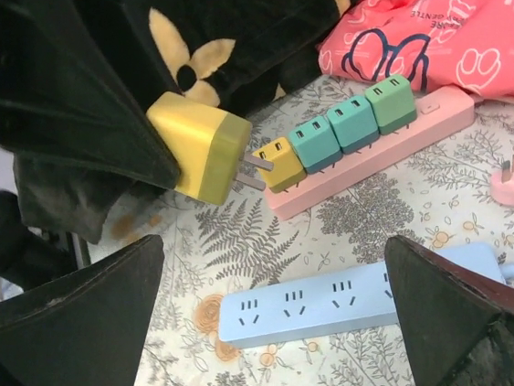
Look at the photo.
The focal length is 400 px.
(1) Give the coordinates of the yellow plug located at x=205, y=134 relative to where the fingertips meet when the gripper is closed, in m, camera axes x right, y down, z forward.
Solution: (-0.029, -0.045, 0.022)
